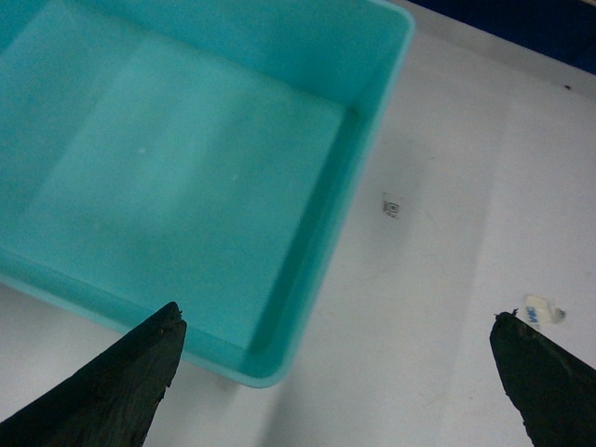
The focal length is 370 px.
<question>In this image, which is closer: the white scrap near x=540, y=311 or point x=294, y=338?</question>
<answer>Point x=294, y=338.</answer>
<question>Which is the more distant of point x=134, y=86 and point x=255, y=288?</question>
<answer>Point x=134, y=86.</answer>
<question>Checking: how far is point x=127, y=206 from my camera right now, in cm?</question>
<answer>28.3 cm.</answer>
<question>What's the camera's distance to point x=128, y=98, in cm?</question>
<answer>31.4 cm.</answer>
